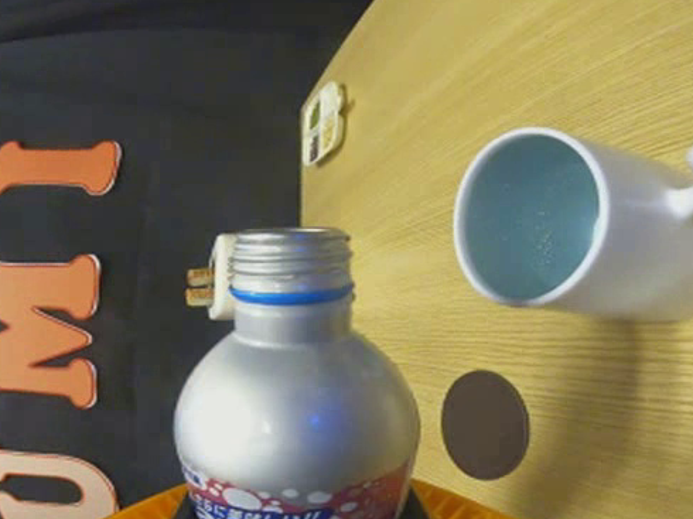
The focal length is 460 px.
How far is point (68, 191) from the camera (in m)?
0.66
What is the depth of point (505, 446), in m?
0.21
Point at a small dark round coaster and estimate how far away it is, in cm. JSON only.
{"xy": [484, 424], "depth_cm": 23.2}
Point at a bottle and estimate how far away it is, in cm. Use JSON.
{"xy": [293, 436], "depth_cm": 9.5}
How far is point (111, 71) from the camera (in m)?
0.64
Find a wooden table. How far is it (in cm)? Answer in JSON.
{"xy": [639, 393], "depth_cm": 13.6}
